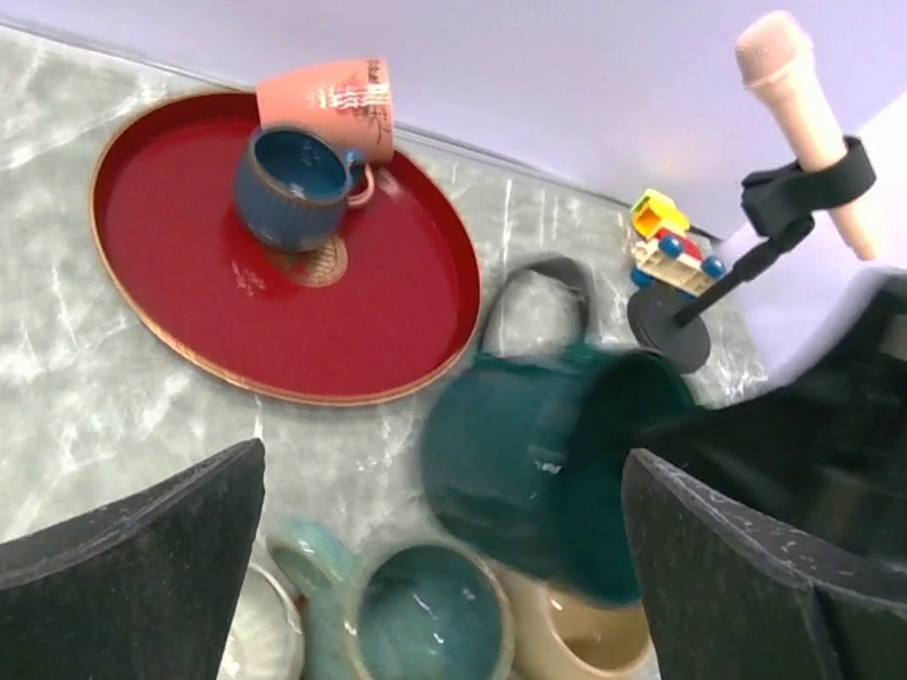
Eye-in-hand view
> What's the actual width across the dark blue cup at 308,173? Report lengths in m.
About 0.081 m
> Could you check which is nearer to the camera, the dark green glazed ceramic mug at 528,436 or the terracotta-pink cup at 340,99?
The dark green glazed ceramic mug
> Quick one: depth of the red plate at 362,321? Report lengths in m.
About 0.496 m
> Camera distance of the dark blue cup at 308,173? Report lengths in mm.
About 491 mm
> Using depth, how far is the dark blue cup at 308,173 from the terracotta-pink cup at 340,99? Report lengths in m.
About 0.064 m
